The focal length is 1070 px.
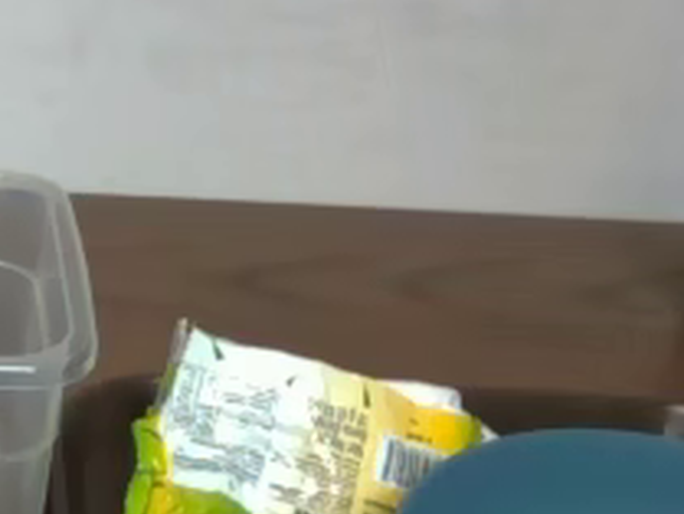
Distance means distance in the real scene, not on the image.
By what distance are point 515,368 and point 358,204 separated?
0.596ft

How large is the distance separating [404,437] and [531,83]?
1.156ft

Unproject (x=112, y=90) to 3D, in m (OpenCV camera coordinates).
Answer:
(-0.128, -0.094, 0.594)

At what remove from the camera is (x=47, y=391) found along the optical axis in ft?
0.87

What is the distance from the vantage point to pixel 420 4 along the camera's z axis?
0.63m

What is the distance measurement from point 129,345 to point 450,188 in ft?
0.91

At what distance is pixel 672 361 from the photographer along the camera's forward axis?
0.57m

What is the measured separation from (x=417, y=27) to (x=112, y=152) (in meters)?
0.18

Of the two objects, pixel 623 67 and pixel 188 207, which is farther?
pixel 623 67

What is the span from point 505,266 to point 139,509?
35.6cm

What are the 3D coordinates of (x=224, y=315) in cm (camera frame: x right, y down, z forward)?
(-5.7, 2.8, 51.5)

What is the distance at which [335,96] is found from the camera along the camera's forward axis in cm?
63.7

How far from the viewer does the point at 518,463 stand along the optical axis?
1.206 feet

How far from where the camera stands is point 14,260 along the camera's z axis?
0.36 m

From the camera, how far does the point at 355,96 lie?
2.102ft

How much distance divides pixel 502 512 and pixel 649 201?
0.41 meters

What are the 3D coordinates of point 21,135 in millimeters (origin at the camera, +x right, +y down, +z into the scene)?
(-180, -70, 587)

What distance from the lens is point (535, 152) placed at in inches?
27.32

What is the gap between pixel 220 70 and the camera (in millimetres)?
608
